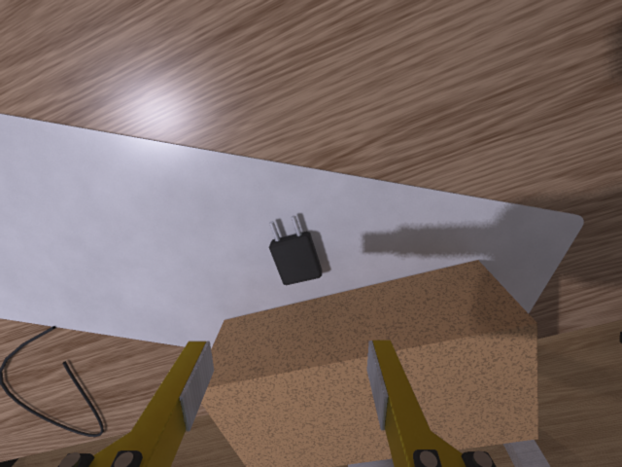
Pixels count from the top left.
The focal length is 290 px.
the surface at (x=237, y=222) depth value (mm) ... 252
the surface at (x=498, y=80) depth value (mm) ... 201
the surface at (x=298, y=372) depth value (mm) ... 212
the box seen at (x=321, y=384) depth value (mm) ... 216
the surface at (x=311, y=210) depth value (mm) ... 245
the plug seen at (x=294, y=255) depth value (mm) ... 247
